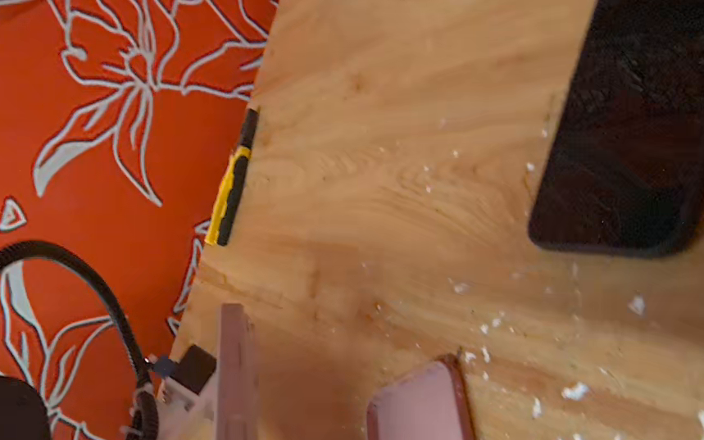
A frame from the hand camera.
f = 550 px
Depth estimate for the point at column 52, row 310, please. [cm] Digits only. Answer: 68.8
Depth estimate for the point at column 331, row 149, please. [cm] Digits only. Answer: 54.7
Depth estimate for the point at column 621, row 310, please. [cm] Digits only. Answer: 27.7
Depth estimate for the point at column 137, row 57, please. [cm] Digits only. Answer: 75.0
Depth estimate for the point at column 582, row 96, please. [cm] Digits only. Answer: 32.7
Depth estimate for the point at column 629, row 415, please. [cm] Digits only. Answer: 25.7
